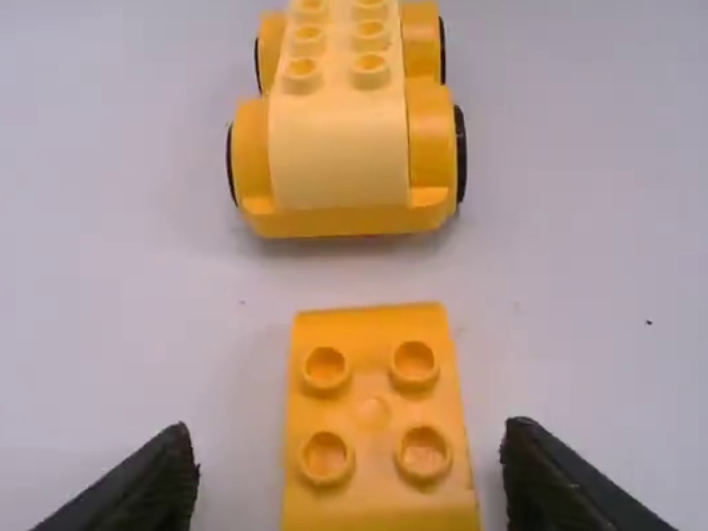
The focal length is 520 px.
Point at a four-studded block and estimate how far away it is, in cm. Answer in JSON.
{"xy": [372, 418], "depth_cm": 9.0}
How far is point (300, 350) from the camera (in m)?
0.098
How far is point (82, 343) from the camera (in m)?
0.133
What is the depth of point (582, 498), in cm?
6.4
